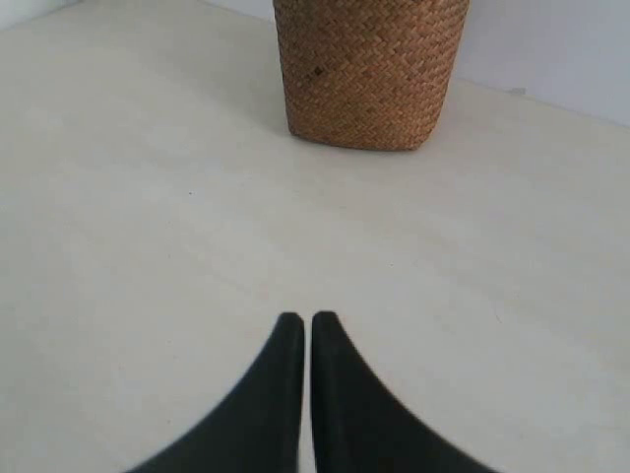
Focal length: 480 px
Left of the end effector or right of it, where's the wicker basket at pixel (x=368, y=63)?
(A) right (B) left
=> A
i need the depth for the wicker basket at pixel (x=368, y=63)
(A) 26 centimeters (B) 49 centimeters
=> B
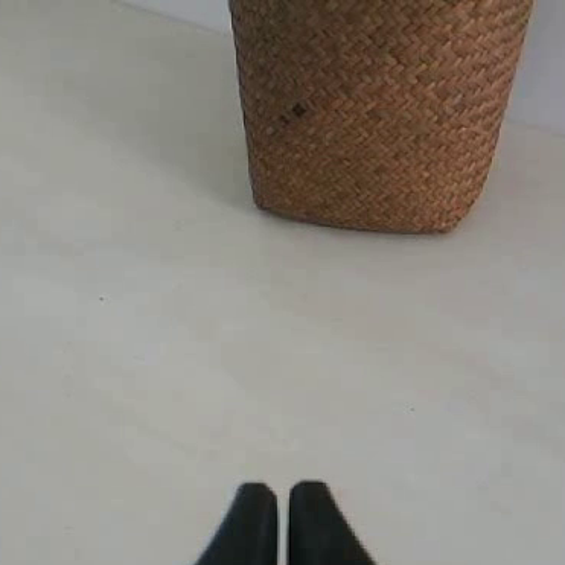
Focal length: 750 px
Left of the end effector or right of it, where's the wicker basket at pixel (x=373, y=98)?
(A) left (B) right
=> B
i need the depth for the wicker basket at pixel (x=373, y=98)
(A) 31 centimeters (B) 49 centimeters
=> B
